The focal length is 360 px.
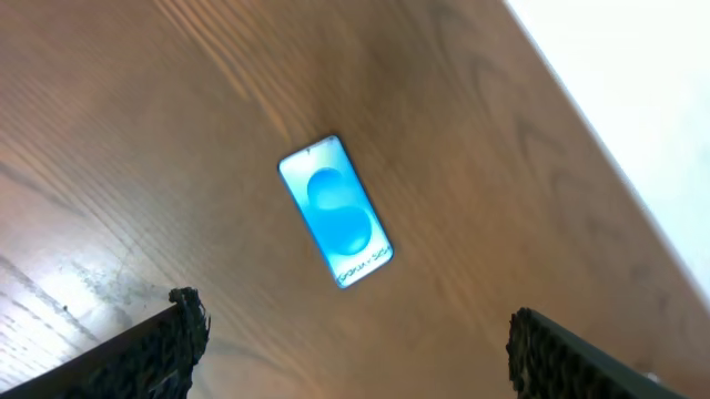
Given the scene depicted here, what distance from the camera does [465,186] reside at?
466 millimetres

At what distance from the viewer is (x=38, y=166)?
1.016 ft

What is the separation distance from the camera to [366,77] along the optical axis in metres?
0.414

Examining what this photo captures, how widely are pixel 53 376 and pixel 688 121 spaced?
0.605 metres

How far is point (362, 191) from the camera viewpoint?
0.409 meters

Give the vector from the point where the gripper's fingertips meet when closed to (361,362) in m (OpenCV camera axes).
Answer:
(0.005, 0.158, 0.326)

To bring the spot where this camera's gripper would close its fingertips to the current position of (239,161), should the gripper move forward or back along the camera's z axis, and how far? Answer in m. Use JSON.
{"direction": "forward", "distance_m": 0.273}

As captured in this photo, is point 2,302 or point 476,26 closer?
point 2,302

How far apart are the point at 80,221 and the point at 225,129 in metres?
0.153

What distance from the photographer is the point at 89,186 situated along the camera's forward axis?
32.3 cm

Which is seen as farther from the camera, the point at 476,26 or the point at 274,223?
the point at 476,26

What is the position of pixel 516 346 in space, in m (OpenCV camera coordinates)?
(0.042, 0.038, 0.094)

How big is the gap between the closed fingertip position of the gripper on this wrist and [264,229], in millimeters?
300

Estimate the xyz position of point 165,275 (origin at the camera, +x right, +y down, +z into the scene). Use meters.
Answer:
(-0.185, 0.073, 0.347)

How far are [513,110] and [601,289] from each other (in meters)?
0.326

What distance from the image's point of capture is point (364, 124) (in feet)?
1.361

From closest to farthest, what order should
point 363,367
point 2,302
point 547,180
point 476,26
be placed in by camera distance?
point 2,302 → point 363,367 → point 476,26 → point 547,180

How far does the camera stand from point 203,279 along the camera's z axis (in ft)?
1.178

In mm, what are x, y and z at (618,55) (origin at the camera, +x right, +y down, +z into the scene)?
(314, -174, 429)

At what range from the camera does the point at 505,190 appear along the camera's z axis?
1.607 feet

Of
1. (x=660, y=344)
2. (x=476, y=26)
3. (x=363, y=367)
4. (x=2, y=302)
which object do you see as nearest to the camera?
(x=2, y=302)

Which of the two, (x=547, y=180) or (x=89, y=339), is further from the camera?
(x=547, y=180)

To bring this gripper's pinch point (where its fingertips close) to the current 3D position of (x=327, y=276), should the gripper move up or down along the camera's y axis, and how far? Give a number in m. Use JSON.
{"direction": "down", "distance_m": 0.052}

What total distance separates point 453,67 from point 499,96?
81 millimetres

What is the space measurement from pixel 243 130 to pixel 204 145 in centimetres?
4.1

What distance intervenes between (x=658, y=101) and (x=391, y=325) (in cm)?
43.0

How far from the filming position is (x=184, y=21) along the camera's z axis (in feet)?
1.136
